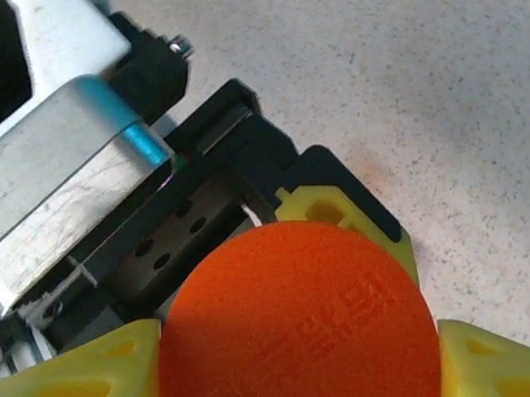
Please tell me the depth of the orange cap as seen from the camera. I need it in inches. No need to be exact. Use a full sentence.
The camera's distance to the orange cap comes out to 3 inches.

